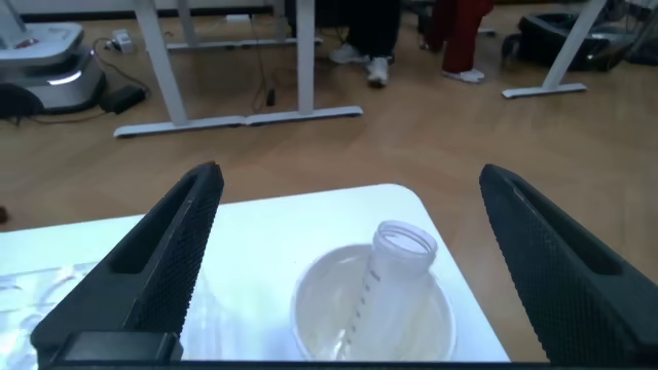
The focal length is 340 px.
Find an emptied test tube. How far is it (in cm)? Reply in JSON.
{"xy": [403, 253], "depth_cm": 17.1}
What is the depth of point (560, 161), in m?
1.521
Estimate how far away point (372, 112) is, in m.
1.755
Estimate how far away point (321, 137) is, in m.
1.587
